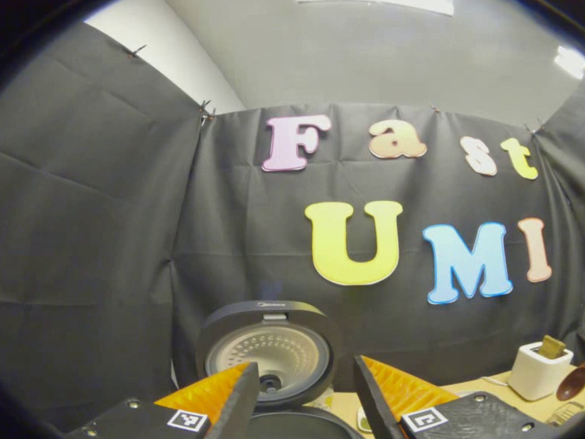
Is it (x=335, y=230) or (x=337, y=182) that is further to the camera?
(x=337, y=182)

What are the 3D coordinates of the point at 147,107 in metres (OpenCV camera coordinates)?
(-0.668, -0.602, 0.848)

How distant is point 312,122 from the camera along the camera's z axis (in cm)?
111.5

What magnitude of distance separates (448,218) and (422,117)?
2.136 ft

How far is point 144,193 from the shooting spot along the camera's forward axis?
0.819 m

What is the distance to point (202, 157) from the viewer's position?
1.113 m

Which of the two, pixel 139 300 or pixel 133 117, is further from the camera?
pixel 133 117

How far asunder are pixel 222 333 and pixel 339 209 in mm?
686

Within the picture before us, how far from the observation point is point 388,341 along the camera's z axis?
2.221 feet

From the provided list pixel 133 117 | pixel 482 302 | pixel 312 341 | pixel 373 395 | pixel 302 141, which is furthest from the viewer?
pixel 302 141

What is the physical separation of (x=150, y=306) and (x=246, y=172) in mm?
749

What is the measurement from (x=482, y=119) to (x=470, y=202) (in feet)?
2.249

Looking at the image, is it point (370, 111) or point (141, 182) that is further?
point (370, 111)

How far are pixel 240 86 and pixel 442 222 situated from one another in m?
3.014

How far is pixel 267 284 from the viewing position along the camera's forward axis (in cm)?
82.5

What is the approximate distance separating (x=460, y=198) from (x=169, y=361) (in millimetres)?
1371

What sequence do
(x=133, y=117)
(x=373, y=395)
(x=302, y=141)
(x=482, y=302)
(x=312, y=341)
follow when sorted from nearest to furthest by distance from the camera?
1. (x=373, y=395)
2. (x=312, y=341)
3. (x=482, y=302)
4. (x=133, y=117)
5. (x=302, y=141)

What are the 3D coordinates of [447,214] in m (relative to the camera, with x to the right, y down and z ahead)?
(0.589, -0.033, 0.781)

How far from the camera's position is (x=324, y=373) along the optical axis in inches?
13.39

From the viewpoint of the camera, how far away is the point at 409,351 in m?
0.644

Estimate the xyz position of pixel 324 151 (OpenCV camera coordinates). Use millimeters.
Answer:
(137, -345, 1027)

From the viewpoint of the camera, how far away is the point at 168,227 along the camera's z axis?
90.6 centimetres

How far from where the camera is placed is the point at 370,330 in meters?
0.706
